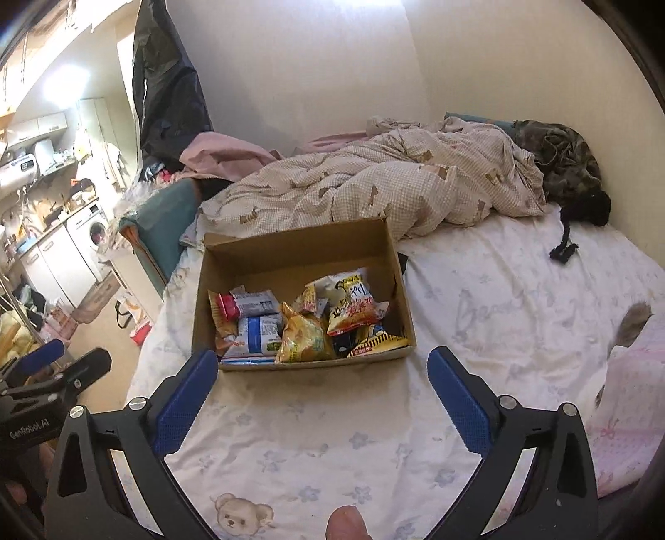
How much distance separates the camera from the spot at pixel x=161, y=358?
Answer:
405 mm
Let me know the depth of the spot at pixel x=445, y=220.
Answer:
563 mm
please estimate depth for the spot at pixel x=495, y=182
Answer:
516 mm
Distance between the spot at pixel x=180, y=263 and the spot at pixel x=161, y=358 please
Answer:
366 mm
